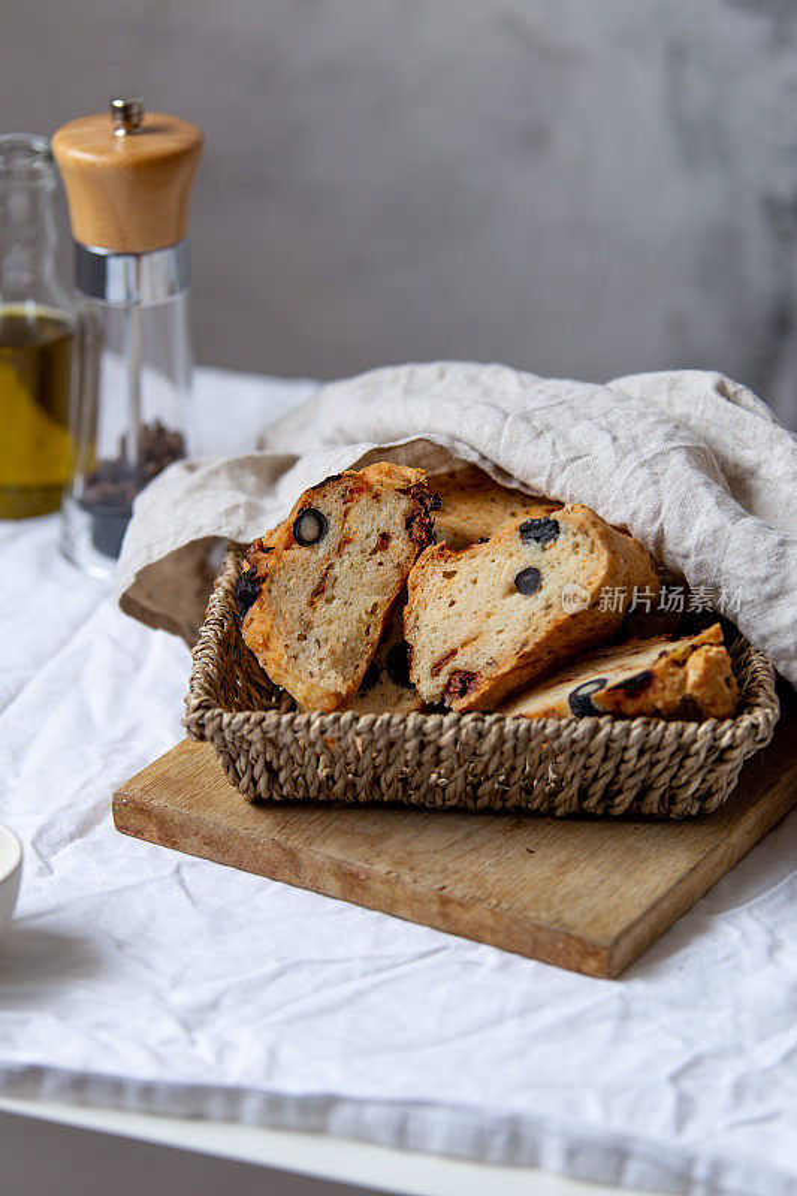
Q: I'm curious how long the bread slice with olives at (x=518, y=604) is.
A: 10.0 cm
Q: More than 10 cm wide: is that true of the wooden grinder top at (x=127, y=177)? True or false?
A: false
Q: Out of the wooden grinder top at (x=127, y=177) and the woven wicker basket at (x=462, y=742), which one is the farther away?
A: the wooden grinder top
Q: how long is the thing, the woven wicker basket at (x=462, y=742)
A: 21.8 cm
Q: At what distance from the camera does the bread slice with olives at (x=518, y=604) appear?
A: 85.4 cm
